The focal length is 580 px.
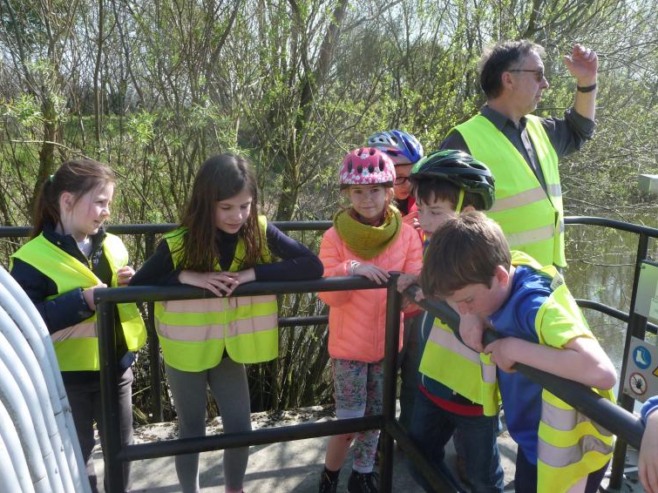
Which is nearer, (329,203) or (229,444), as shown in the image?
(229,444)

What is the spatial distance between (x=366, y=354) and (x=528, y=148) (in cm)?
115

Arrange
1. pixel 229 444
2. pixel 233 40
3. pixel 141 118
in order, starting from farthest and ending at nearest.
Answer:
pixel 233 40 > pixel 141 118 > pixel 229 444

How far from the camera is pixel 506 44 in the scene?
2.58m

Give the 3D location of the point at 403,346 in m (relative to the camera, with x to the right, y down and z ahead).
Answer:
(0.33, 0.45, 2.62)

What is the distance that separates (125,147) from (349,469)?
3.36 metres

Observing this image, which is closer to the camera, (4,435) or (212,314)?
(4,435)

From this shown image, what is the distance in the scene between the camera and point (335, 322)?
2.49 metres

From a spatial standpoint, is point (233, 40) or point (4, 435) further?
point (233, 40)

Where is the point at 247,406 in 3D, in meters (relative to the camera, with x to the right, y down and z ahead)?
(-0.32, 0.62, 2.26)

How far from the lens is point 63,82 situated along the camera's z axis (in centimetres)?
468

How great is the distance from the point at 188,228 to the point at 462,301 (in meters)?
1.05

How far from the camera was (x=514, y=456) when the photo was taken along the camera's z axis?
2992 mm

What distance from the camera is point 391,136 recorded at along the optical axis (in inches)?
117

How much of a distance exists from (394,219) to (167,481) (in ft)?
5.23

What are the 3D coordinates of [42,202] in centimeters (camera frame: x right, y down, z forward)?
(-108, -17, 220)

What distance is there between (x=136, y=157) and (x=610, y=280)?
680cm

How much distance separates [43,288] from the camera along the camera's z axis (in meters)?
2.06

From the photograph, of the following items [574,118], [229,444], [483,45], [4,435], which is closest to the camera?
[4,435]

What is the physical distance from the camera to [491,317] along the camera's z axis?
5.13 feet

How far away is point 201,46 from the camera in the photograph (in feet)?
14.7

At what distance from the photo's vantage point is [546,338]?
1329mm

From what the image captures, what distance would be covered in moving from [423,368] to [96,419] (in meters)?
1.28
